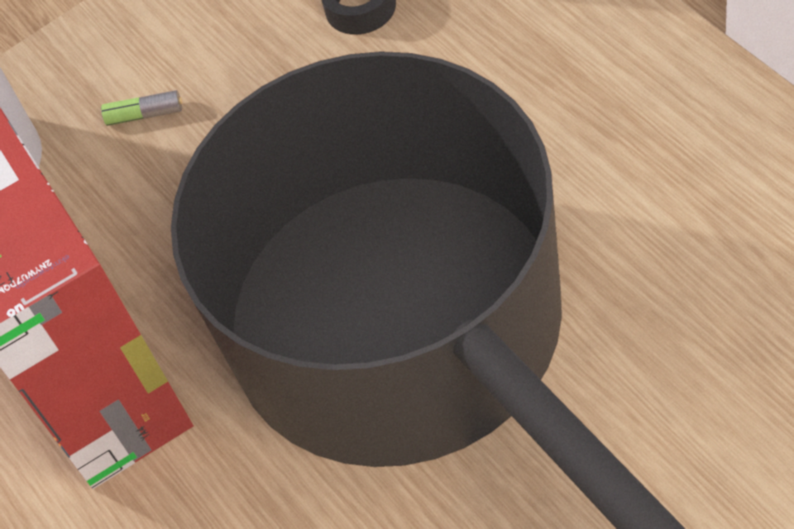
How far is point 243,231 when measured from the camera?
35.52 inches

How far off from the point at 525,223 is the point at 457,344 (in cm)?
17.6

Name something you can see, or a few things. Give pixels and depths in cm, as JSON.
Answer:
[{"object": "pot", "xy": [387, 264], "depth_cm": 90.9}]

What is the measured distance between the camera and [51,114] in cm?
102.0

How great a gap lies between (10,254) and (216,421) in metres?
0.181

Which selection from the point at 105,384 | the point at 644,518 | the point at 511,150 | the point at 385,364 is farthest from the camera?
the point at 511,150

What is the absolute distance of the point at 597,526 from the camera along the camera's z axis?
31.67 inches

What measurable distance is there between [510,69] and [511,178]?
0.124 m

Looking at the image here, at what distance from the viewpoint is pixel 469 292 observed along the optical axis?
89.0 centimetres

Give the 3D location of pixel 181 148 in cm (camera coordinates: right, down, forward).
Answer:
(-13.7, -7.4, 98.7)

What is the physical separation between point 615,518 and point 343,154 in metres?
0.333

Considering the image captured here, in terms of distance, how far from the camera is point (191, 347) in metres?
0.904

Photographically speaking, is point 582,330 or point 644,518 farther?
point 582,330

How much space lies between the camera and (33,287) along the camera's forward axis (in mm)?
732

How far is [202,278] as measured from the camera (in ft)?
2.773

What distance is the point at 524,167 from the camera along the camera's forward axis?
85.2cm

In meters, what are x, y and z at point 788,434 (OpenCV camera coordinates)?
(0.206, 0.090, 0.816)

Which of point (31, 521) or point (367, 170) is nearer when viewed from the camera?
point (31, 521)
